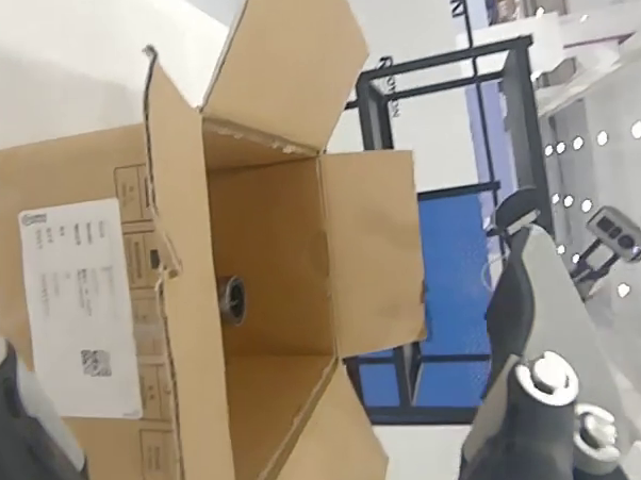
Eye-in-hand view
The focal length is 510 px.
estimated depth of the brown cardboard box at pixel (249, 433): 38 centimeters
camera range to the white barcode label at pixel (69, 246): 31 centimeters
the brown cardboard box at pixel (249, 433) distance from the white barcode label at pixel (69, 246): 19 centimeters
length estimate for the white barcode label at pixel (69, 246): 13 centimeters
